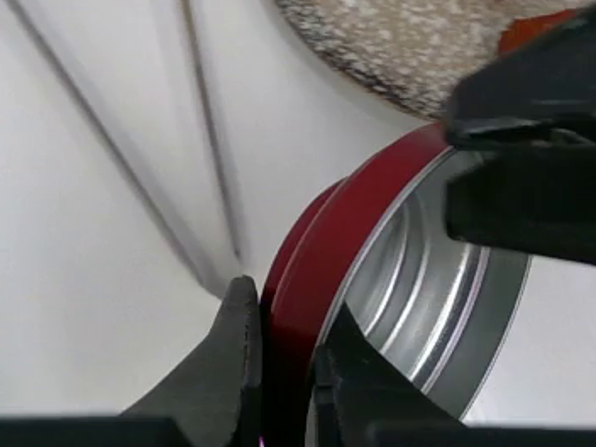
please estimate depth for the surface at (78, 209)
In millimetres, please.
351 millimetres
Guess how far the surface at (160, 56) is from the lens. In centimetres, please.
37 centimetres
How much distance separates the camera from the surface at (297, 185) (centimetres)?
36 centimetres
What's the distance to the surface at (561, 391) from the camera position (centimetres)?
33 centimetres
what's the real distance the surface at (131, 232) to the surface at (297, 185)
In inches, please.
4 inches
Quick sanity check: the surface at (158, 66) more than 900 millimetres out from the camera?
No
